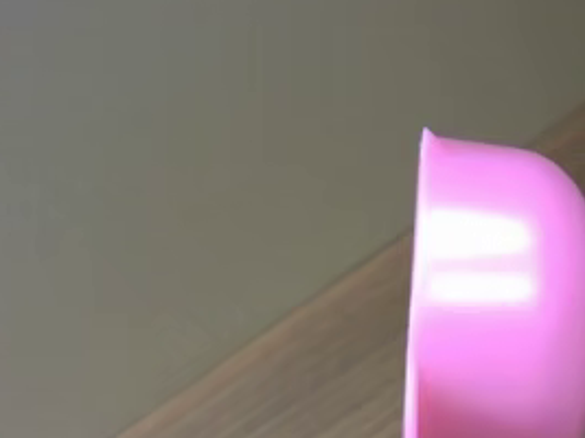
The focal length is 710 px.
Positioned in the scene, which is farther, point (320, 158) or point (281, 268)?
point (281, 268)

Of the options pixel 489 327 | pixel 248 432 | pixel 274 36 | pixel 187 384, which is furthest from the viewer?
pixel 187 384

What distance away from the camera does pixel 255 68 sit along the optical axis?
494 millimetres

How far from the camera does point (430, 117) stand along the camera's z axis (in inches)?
21.01

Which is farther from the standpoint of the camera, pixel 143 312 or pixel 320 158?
pixel 143 312

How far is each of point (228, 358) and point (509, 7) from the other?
0.355 m

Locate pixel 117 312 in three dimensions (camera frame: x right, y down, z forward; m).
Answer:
(-0.129, 0.072, 0.566)

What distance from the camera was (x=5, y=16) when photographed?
0.456 meters

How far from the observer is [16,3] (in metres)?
0.454

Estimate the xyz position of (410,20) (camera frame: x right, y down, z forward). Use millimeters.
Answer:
(83, -136, 496)

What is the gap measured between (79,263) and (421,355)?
0.474 meters

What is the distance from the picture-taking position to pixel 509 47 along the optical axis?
51.7 centimetres

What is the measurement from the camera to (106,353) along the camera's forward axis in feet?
1.915

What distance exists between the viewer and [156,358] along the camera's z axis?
0.595 meters

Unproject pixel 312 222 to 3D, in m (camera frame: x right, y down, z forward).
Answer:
(0.017, 0.003, 0.560)

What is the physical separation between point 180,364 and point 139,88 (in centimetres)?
23.3

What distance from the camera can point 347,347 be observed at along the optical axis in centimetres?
52.8

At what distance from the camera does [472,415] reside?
97 millimetres

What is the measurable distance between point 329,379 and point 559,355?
1.415ft

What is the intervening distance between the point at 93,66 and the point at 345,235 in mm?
216

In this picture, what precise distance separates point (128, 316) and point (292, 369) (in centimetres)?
13.2

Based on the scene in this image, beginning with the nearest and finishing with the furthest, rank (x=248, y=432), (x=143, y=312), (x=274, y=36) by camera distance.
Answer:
(x=274, y=36), (x=248, y=432), (x=143, y=312)

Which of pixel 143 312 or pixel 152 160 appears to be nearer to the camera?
pixel 152 160
